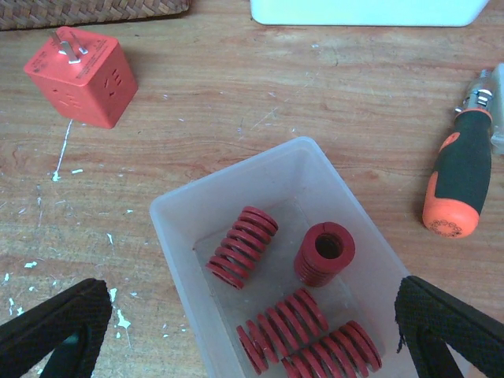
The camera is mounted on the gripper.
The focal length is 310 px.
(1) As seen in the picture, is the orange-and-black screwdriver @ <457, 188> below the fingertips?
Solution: No.
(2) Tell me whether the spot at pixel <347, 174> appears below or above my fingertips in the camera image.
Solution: The spot at pixel <347, 174> appears above the fingertips in the camera image.
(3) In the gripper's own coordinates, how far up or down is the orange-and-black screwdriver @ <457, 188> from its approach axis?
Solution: It's 2.4 centimetres down.
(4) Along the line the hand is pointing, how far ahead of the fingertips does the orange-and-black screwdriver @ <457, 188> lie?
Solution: The orange-and-black screwdriver @ <457, 188>: 12.1 centimetres.
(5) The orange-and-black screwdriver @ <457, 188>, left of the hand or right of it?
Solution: Looks like right.
